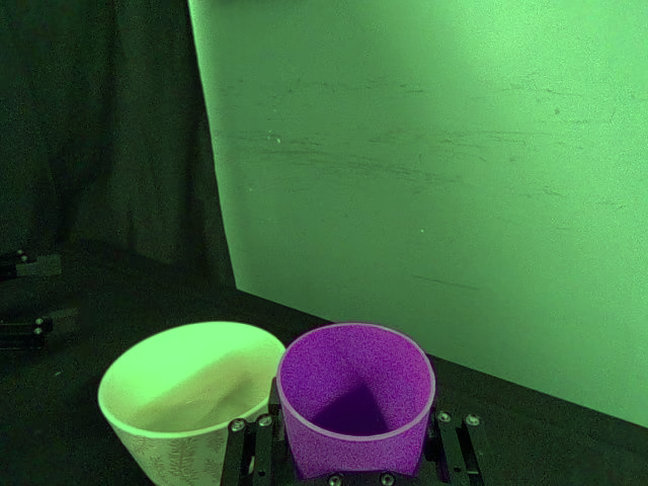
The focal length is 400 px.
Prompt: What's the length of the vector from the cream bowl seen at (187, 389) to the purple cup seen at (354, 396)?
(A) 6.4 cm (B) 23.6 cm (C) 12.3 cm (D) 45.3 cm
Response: (B) 23.6 cm

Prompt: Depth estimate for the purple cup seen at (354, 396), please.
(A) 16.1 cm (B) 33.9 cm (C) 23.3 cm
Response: (A) 16.1 cm

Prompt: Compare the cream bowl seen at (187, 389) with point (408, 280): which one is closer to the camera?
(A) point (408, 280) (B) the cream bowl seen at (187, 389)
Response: (B) the cream bowl seen at (187, 389)

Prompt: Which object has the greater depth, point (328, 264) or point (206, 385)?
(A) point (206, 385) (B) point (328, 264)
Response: (B) point (328, 264)

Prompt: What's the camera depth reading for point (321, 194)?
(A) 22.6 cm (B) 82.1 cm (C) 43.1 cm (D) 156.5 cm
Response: (B) 82.1 cm

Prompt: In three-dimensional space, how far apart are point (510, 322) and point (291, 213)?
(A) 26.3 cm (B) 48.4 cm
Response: (B) 48.4 cm

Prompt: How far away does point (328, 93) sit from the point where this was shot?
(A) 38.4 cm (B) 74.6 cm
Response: (B) 74.6 cm

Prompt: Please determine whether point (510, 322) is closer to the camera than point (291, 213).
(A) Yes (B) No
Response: (A) Yes

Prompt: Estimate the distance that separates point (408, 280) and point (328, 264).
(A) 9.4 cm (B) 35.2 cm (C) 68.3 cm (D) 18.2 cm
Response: (D) 18.2 cm

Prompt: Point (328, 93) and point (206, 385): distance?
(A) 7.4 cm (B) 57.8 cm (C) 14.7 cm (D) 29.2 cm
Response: (B) 57.8 cm

